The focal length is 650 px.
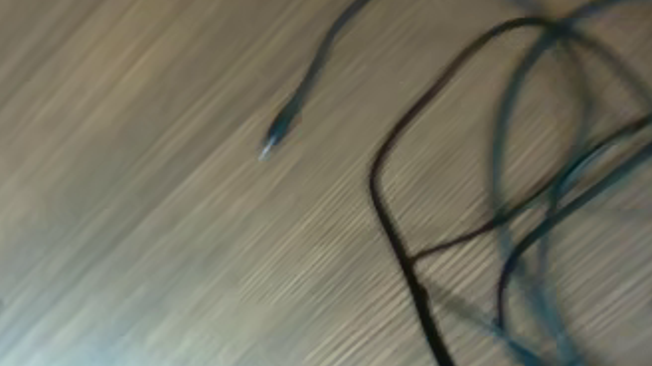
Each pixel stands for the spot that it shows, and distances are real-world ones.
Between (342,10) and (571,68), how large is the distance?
0.110 metres

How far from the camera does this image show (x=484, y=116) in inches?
12.22

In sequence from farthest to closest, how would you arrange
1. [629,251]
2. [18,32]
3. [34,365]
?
1. [18,32]
2. [34,365]
3. [629,251]

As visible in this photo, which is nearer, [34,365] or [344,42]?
[344,42]

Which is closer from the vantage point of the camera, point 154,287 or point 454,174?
point 454,174

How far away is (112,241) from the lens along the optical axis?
13.74 inches

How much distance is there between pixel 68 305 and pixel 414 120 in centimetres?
21.6

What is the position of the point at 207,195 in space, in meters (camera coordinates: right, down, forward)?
(-0.064, 0.007, 0.339)

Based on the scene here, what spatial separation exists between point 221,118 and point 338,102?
64 mm

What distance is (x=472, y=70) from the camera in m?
0.314

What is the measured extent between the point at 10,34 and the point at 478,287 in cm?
31.0

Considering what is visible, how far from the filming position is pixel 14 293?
361 millimetres

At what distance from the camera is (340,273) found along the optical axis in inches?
12.52

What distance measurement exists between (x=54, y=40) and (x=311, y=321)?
227mm

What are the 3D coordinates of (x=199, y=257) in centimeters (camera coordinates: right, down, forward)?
(-6.7, 4.0, 33.6)

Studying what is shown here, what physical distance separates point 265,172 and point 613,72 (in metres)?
0.164

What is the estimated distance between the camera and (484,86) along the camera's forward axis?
0.312 meters

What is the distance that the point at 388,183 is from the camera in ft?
1.041

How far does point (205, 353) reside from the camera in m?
0.330

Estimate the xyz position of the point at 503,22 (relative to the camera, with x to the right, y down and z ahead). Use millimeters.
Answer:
(81, -74, 313)

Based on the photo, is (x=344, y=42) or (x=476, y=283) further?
(x=344, y=42)

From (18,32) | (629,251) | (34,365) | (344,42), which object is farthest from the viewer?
(18,32)

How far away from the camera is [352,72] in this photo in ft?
1.074
